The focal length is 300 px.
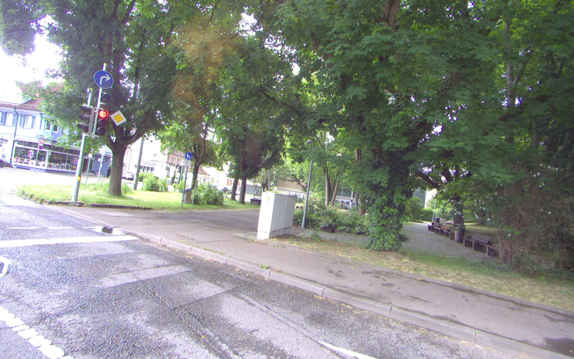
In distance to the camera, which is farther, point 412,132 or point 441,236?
point 441,236

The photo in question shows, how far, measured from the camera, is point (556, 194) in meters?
7.29

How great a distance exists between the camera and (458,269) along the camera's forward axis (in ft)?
25.5

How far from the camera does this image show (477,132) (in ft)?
20.7

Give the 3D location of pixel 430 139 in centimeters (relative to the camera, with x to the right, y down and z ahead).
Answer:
(309, -100, 641)

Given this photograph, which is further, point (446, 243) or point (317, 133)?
point (446, 243)

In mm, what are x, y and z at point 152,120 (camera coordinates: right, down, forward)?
(-6777, -3228, 14656)

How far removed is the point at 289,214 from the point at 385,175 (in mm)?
3500

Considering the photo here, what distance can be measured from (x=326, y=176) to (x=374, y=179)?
3342 centimetres

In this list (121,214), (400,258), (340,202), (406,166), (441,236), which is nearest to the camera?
(400,258)

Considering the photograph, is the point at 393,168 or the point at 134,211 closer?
the point at 393,168

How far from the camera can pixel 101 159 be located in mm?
38367

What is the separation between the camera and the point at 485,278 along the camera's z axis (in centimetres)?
679

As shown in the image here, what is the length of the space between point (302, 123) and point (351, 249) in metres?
4.27

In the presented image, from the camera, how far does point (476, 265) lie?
880cm

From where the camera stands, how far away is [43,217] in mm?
7773

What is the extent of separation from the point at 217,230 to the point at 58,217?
435 centimetres

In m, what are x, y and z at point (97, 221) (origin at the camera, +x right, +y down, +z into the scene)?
(-5.29, 0.91, 8.16)

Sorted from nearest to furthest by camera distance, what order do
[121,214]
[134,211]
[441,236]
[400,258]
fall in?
[400,258]
[121,214]
[134,211]
[441,236]

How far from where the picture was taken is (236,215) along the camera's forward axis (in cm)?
1634

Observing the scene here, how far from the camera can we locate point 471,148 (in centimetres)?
575

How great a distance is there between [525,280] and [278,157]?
23.0 meters

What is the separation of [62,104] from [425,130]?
14.7m
